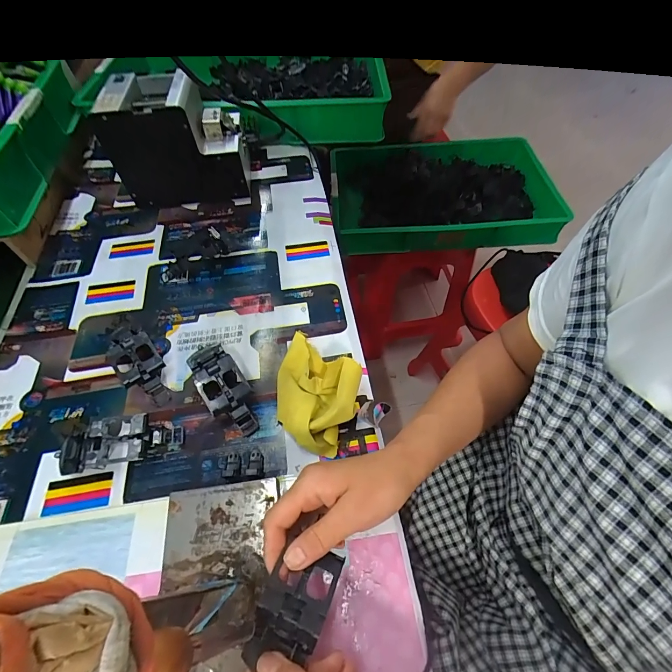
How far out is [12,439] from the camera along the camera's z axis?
1.194 feet

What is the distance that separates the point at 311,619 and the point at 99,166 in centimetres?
73.4

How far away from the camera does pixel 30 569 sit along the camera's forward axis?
30.2 cm

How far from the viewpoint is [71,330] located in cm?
43.4

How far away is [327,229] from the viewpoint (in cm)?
53.1

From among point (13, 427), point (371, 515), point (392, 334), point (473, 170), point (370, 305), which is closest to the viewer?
point (371, 515)

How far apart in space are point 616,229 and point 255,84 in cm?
72.8

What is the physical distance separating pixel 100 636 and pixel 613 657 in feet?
1.153

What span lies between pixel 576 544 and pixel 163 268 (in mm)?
528

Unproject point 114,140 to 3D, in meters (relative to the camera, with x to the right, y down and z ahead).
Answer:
(-0.294, -0.260, 0.463)

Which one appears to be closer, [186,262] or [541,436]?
[541,436]

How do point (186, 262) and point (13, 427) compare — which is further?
point (186, 262)

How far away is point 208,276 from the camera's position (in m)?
0.486

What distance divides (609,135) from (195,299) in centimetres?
125.3

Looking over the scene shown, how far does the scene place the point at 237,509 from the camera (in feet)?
1.039

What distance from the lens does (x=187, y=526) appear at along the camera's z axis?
1.016 feet

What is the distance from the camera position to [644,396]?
20.2 cm

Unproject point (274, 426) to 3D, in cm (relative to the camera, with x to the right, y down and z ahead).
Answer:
(-6.5, 9.6, 36.8)

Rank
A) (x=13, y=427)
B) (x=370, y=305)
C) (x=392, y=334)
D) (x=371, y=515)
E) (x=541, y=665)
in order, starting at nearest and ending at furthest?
(x=371, y=515) < (x=541, y=665) < (x=13, y=427) < (x=392, y=334) < (x=370, y=305)

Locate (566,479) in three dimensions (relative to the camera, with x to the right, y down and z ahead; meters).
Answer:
(0.163, 0.102, 0.246)

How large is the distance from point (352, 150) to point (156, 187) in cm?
52.9

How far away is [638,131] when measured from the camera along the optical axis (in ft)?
3.445

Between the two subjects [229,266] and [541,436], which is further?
[229,266]
